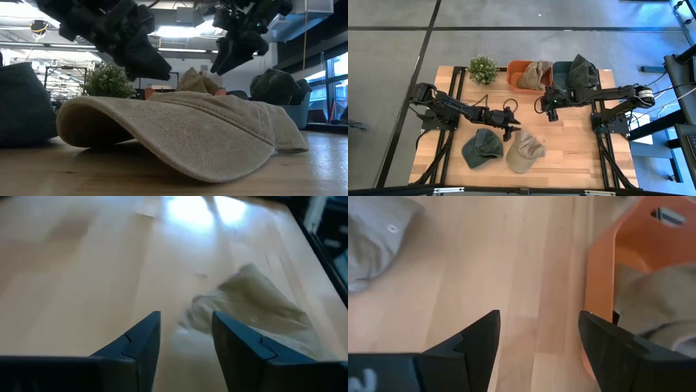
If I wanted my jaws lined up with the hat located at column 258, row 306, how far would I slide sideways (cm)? 10.7 cm right
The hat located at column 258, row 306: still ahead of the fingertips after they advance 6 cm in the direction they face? yes
